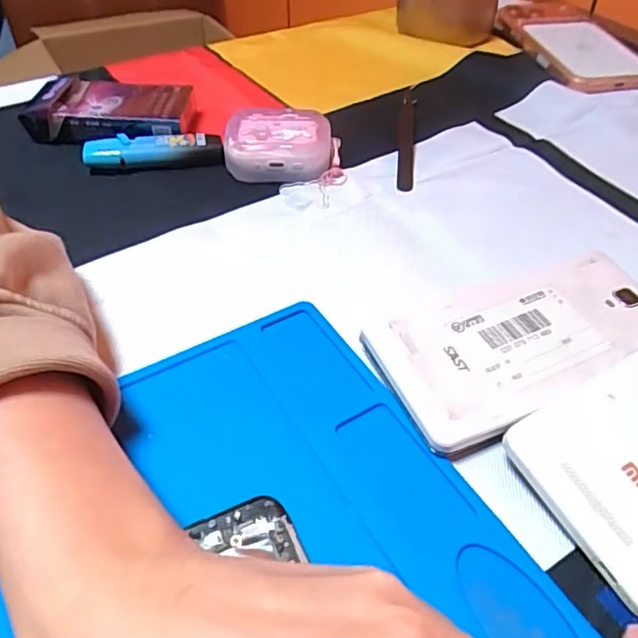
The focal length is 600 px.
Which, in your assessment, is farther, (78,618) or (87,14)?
(87,14)

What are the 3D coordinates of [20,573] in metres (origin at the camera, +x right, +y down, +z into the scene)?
(-0.076, 0.065, 0.158)

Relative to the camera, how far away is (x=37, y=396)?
0.646 ft

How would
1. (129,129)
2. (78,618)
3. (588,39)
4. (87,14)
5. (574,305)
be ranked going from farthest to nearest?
(87,14) > (588,39) > (129,129) > (574,305) > (78,618)

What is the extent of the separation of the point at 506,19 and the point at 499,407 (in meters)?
0.459

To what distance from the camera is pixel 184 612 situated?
0.151m

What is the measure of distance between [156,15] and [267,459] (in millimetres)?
1029

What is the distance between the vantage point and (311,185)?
1.192ft

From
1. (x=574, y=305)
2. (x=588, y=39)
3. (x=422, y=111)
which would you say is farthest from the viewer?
(x=588, y=39)

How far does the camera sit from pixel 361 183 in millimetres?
372

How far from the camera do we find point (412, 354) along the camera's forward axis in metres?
0.253

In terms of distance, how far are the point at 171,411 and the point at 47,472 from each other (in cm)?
7.8

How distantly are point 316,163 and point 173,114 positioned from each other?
104 millimetres

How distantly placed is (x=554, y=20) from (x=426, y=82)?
178 mm

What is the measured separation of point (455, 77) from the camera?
1.559 ft

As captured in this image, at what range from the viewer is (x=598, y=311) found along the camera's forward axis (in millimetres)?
279

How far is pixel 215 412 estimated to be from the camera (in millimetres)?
253

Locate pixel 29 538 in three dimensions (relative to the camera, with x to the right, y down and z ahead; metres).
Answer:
(-0.076, 0.057, 0.163)

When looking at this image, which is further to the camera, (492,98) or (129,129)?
(492,98)

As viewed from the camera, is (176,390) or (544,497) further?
(176,390)

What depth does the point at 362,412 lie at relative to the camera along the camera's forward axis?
25.0cm

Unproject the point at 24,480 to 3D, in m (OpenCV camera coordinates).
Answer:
(-0.082, 0.045, 0.173)

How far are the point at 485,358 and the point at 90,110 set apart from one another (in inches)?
11.74
